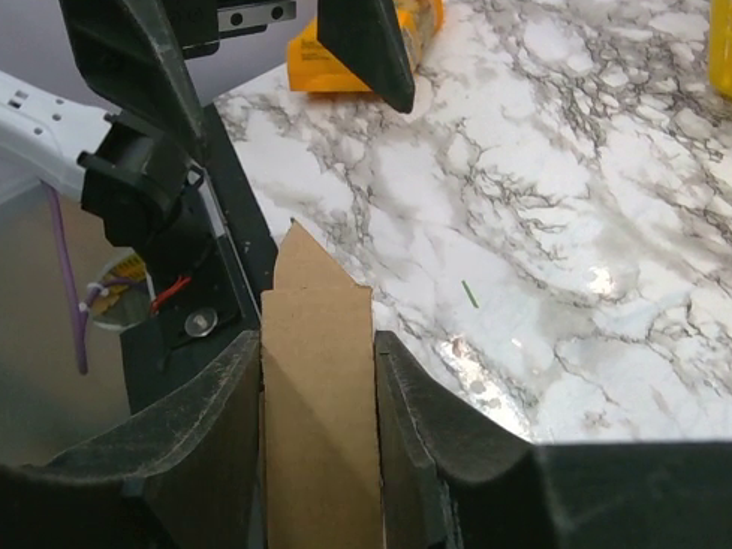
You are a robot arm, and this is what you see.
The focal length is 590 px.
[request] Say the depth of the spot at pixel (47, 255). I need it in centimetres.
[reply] I'd say 62.7 cm.
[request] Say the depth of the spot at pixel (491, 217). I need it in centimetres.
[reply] I'd say 50.2 cm.
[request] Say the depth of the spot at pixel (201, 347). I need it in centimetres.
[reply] I'd say 49.3 cm.
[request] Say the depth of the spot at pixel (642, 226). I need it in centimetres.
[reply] I'd say 45.8 cm.
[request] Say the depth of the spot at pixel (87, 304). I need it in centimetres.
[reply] I'd say 55.2 cm.
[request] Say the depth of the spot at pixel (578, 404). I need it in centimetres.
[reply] I'd say 39.0 cm.
